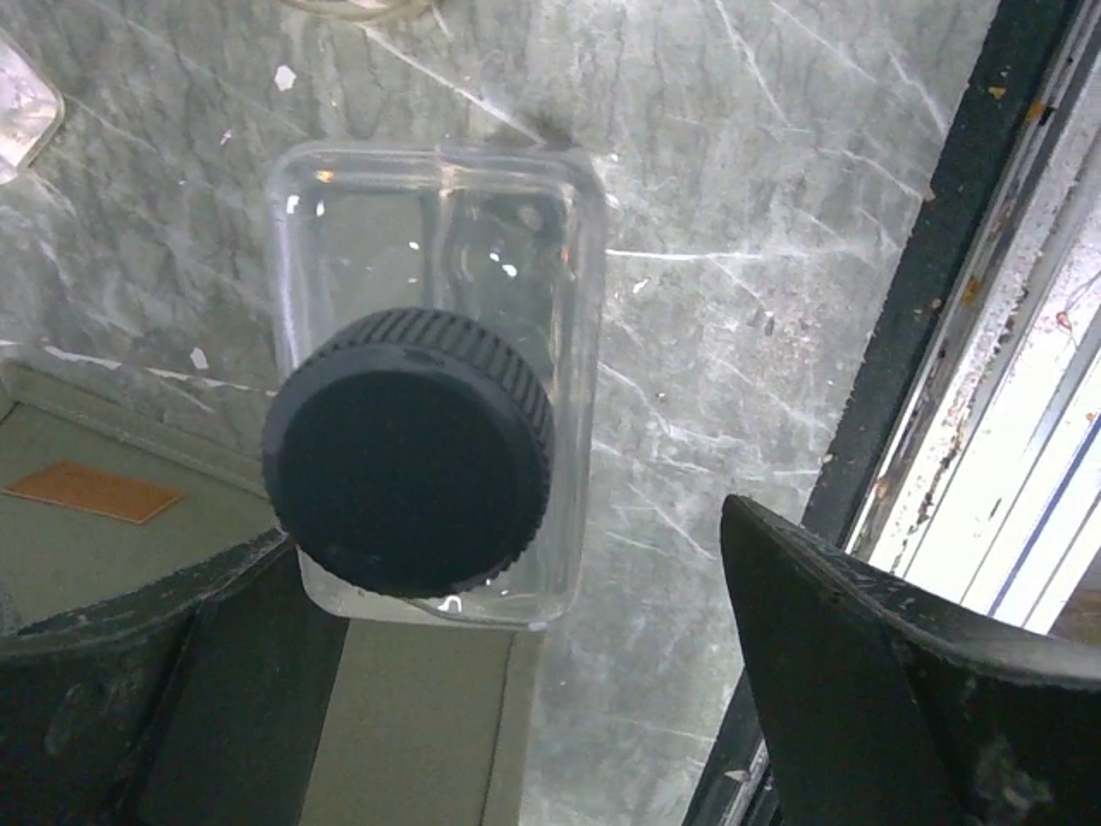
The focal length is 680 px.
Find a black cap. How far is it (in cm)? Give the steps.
Location: (410, 431)
Endpoints: (408, 308), (408, 596)
Size in pixels = 596 - 308 = 288 px
Physical size ≈ 4.5 cm
Depth = focal length × physical size / size in pixels = 680 × 4.5 / 288 = 10.6 cm
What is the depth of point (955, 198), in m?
0.25
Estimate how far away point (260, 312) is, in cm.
25.9
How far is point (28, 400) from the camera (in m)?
0.27
